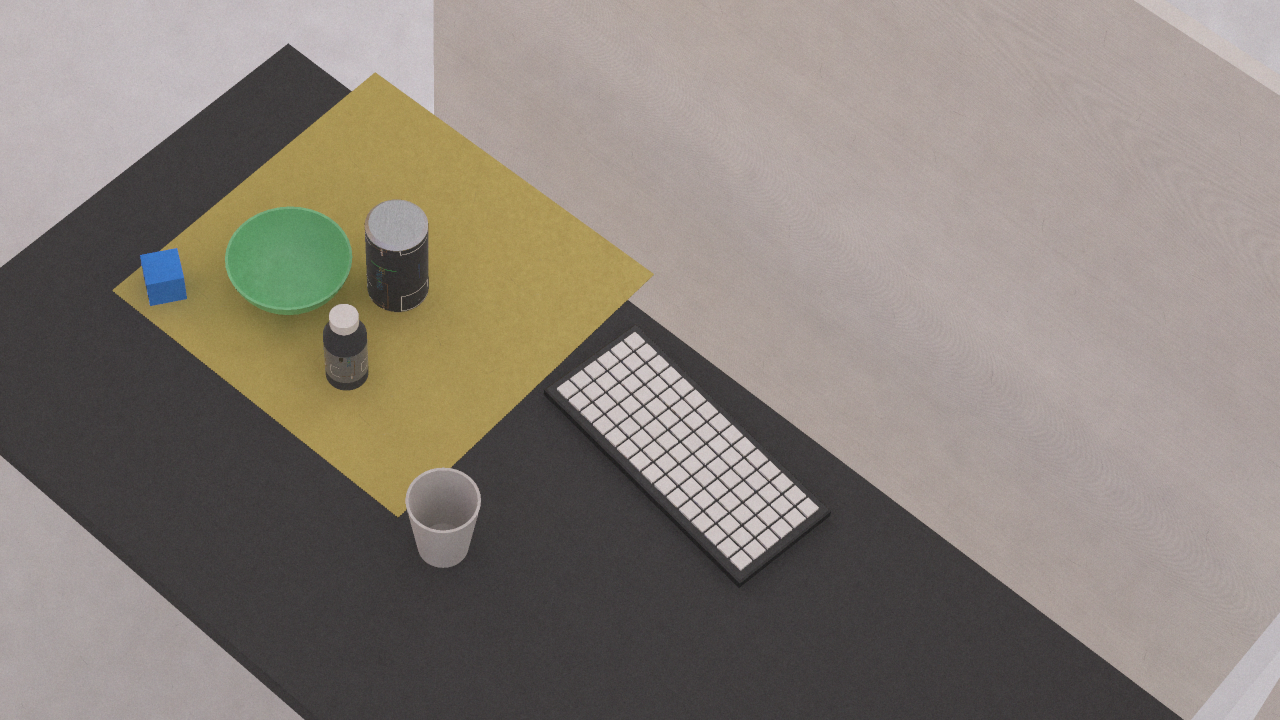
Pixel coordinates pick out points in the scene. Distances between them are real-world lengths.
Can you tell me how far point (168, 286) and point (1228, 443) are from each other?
1.120 meters

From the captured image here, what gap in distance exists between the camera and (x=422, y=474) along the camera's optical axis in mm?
2544

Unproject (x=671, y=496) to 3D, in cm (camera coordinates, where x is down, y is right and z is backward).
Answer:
(14.0, 3.2, -263.5)

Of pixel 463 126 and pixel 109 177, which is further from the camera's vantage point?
pixel 109 177

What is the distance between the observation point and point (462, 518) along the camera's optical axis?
2596 millimetres

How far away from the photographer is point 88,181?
3.821 meters

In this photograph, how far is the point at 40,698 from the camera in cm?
336.5

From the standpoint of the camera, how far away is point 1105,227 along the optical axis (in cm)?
256.2

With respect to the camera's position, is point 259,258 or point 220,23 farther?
point 220,23

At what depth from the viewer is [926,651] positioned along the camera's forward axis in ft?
8.453

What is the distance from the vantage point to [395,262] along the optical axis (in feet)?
8.767

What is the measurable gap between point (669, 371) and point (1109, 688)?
56.1cm

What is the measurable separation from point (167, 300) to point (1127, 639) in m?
1.185

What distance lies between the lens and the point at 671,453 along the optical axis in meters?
2.663

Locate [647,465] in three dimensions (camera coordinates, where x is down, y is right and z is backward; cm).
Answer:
(10.9, 0.8, -265.7)

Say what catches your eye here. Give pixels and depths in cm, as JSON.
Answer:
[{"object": "cup", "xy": [443, 515], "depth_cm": 260.5}, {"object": "bottle", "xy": [345, 348], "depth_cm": 263.3}]

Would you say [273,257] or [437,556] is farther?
[273,257]

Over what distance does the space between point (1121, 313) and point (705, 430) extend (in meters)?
0.445
